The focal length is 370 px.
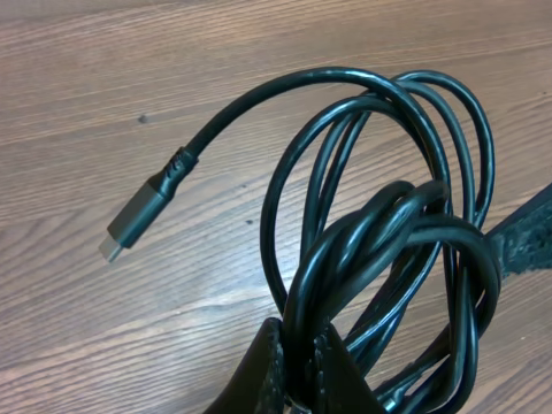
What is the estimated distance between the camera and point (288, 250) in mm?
377

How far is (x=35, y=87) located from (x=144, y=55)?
0.392 feet

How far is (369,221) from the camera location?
0.094 metres

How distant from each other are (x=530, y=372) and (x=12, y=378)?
46.8cm

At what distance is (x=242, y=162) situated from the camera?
0.409 m

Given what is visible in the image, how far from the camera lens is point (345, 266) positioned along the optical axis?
0.089m

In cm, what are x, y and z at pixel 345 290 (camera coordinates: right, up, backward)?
(1.6, -1.9, -8.5)

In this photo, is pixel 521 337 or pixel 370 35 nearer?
pixel 521 337

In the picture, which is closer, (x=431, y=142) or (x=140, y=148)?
(x=431, y=142)

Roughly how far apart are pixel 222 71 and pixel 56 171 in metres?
0.210

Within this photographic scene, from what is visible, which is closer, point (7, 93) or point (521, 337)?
point (521, 337)

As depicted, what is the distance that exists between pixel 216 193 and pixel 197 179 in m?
0.025

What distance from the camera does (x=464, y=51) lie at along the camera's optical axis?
509mm

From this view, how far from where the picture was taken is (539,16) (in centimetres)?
55.7

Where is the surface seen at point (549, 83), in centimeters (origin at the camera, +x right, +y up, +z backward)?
(39.3, 17.8, -50.4)

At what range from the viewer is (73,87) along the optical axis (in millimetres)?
425

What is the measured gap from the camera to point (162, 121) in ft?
1.376
